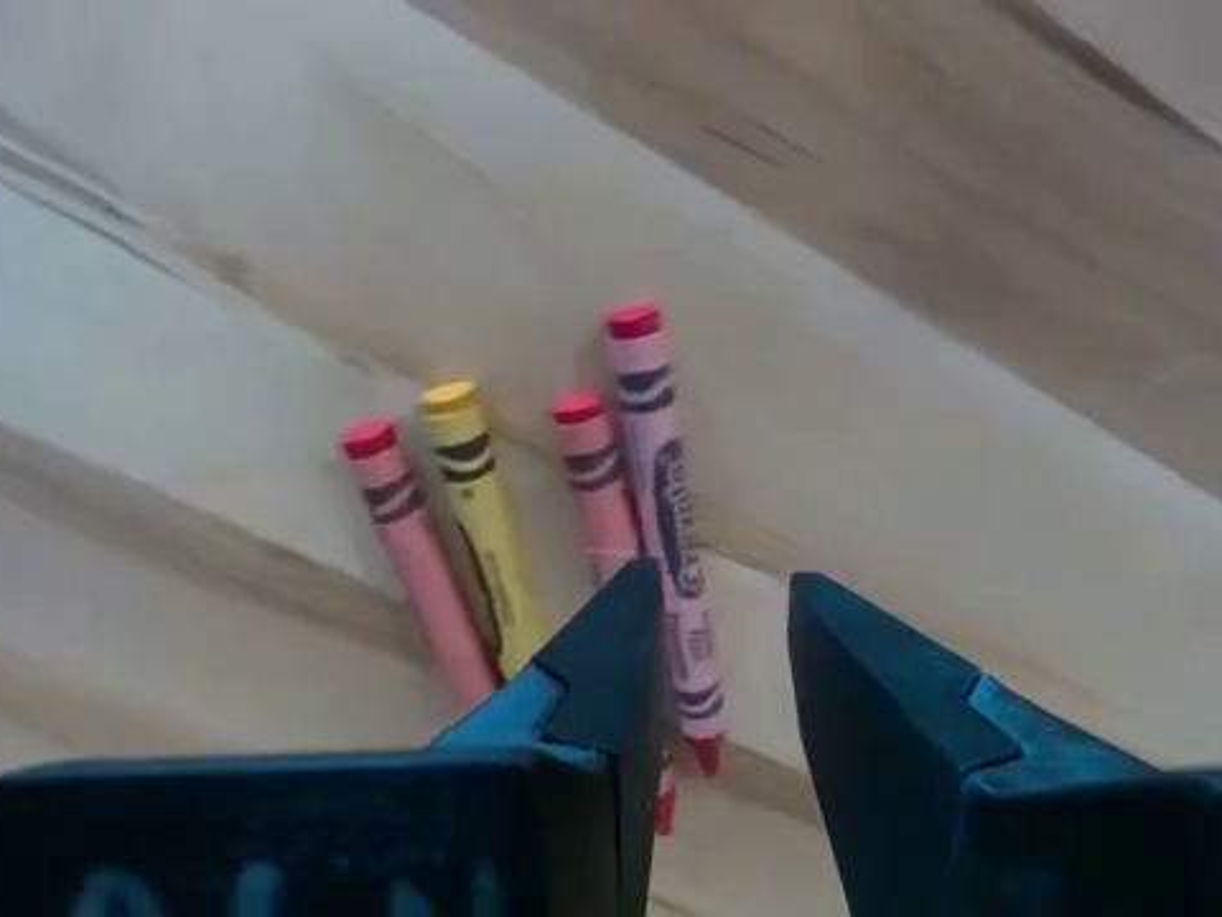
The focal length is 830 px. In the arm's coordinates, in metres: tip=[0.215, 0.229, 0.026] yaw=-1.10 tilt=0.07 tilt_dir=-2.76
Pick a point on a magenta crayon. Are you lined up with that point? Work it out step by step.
Magenta crayon: pixel (640, 347)
Where the gripper would land: (733, 483)
Error right in the image: about -0.015 m
Error up in the image: about 0.025 m
Image right, in the arm's axes = (cos(yaw), sin(yaw)) = (cos(-1.10), sin(-1.10)) = (0.454, -0.891)
Image up, in the arm's axes = (-sin(yaw), cos(yaw)) = (0.891, 0.454)
Move = error right * image right + error up * image up = -0.015 * (0.454, -0.891) + 0.025 * (0.891, 0.454) = (0.015, 0.025) m
Goal = tip + move = (0.215, 0.229) + (0.015, 0.025) = (0.230, 0.254) m
Length of the move = sqrt(0.015^2 + 0.025^2) = 0.029 m
Lined up (within 0.02 m)? 0.029 >= 0.02, so no
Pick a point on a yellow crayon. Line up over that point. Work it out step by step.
Yellow crayon: pixel (464, 449)
Where the gripper would land: (733, 483)
Error right in the image: about -0.042 m
Error up in the image: about 0.009 m
Image right, in the arm's axes = (cos(yaw), sin(yaw)) = (cos(-1.10), sin(-1.10)) = (0.454, -0.891)
Image up, in the arm's axes = (-sin(yaw), cos(yaw)) = (0.891, 0.454)
Move = error right * image right + error up * image up = -0.042 * (0.454, -0.891) + 0.009 * (0.891, 0.454) = (-0.011, 0.042) m
Goal = tip + move = (0.215, 0.229) + (-0.011, 0.042) = (0.204, 0.271) m
Length of the move = sqrt((-0.011)^2 + 0.042^2) = 0.043 m
Lined up before moving (within 0.02 m)? 0.043 >= 0.02, so no
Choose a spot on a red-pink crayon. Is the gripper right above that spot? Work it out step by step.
Red-pink crayon: pixel (589, 447)
Where the gripper would land: (733, 483)
Error right in the image: about -0.024 m
Error up in the image: about 0.009 m
Image right, in the arm's axes = (cos(yaw), sin(yaw)) = (cos(-1.10), sin(-1.10)) = (0.454, -0.891)
Image up, in the arm's axes = (-sin(yaw), cos(yaw)) = (0.891, 0.454)
Move = error right * image right + error up * image up = -0.024 * (0.454, -0.891) + 0.009 * (0.891, 0.454) = (-0.003, 0.025) m
Goal = tip + move = (0.215, 0.229) + (-0.003, 0.025) = (0.212, 0.254) m
Length of the move = sqrt((-0.003)^2 + 0.025^2) = 0.025 m
Lined up (within 0.02 m)? 0.025 >= 0.02, so no
